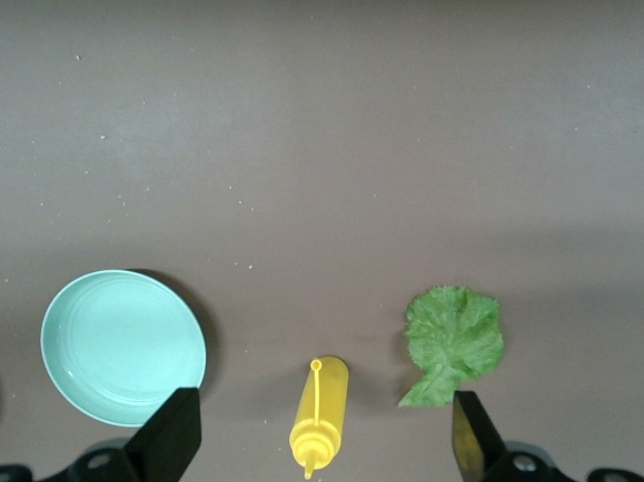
> I'm trying to tell which is farther from the camera, the yellow squeeze bottle or the mint green plate.
The mint green plate
> Not the length, the width: how wide is the yellow squeeze bottle?
About 43 mm
> Please estimate how far the mint green plate near column 122, row 341 lies from the lettuce near column 453, row 333.
About 402 mm
